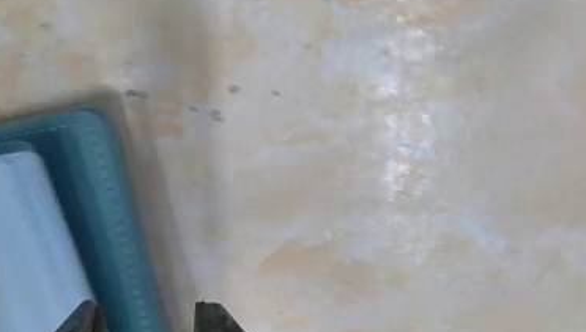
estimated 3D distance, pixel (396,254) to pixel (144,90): 0.08 m
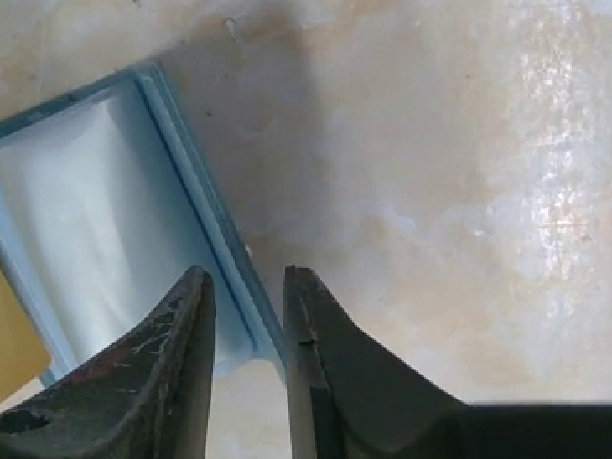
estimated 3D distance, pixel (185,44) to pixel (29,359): 0.11 m
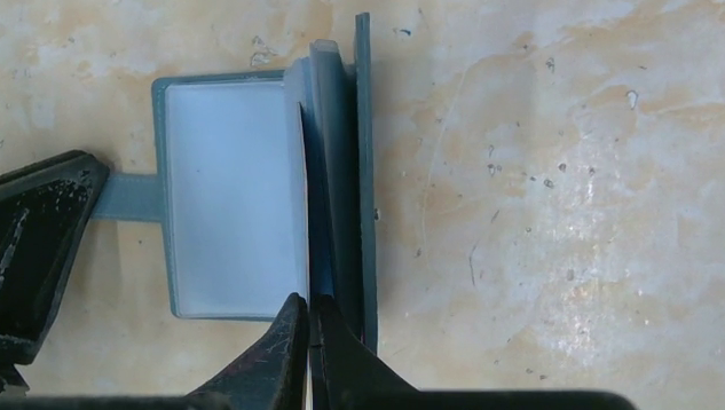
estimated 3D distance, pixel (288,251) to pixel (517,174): 0.09 m
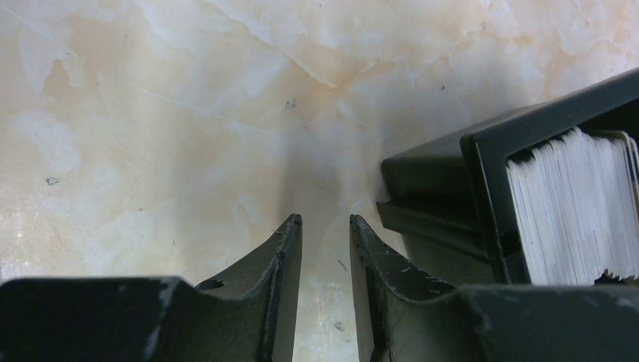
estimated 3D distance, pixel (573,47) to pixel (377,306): 0.23 m
